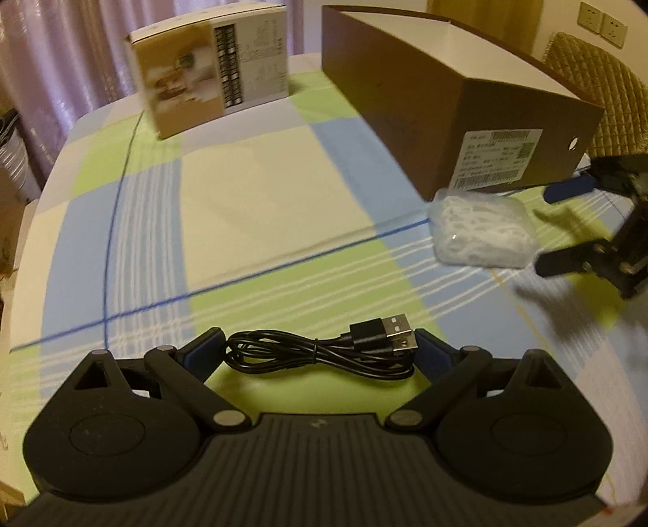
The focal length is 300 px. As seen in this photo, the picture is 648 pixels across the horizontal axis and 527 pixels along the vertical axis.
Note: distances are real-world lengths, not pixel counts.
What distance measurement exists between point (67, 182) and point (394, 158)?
1.292ft

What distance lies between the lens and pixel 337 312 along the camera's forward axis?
0.625 feet

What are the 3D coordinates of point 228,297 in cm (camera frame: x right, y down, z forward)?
(-6.1, 2.6, 19.6)

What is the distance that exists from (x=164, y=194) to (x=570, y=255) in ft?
1.08

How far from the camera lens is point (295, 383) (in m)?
0.16

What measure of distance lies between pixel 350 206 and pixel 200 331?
0.495 ft

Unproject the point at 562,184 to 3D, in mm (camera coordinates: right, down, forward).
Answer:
(221, -67, 200)

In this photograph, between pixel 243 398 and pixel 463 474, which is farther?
pixel 243 398

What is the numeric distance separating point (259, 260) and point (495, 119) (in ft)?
0.69

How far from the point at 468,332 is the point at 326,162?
0.20 meters

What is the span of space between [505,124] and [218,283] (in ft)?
0.82

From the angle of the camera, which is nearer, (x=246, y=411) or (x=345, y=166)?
(x=246, y=411)

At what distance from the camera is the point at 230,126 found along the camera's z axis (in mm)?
323

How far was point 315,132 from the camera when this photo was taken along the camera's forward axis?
0.31m

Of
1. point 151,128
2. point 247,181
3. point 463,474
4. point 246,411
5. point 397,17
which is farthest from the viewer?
point 397,17

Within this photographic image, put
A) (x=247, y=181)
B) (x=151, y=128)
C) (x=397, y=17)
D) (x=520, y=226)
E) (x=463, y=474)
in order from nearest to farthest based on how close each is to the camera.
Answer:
1. (x=463, y=474)
2. (x=520, y=226)
3. (x=247, y=181)
4. (x=151, y=128)
5. (x=397, y=17)

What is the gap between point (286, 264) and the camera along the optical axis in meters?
0.21

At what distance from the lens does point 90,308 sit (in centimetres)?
18.5

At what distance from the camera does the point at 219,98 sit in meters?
0.32

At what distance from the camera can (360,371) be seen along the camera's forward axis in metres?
0.14

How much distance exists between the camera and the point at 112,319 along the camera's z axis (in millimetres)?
181

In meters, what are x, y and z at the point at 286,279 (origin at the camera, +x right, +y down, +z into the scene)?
(-0.022, 0.014, 0.205)

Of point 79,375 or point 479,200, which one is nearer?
point 79,375
